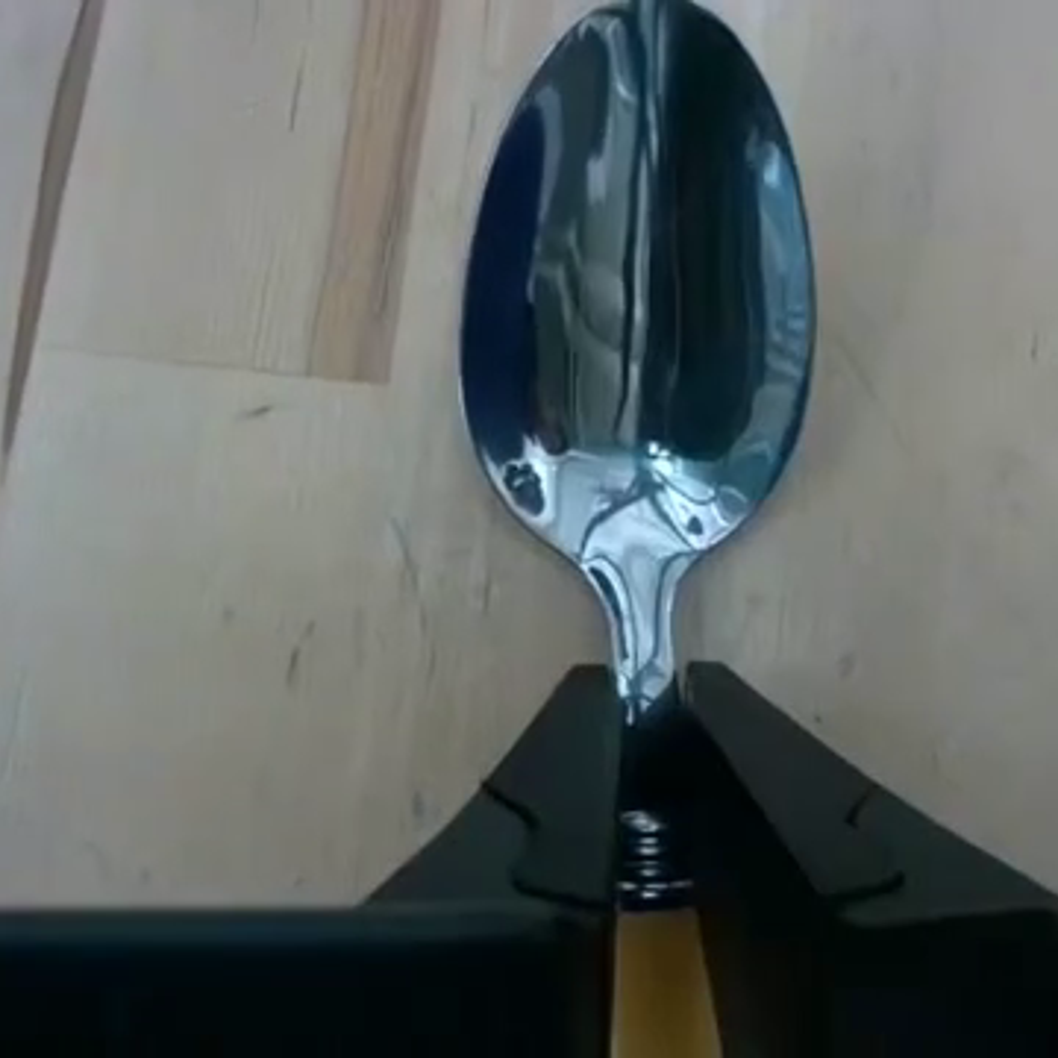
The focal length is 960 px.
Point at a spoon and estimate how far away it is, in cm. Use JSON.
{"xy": [642, 260], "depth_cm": 10.0}
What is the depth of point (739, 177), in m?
0.101
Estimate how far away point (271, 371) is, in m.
0.103
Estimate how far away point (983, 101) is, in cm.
11.1
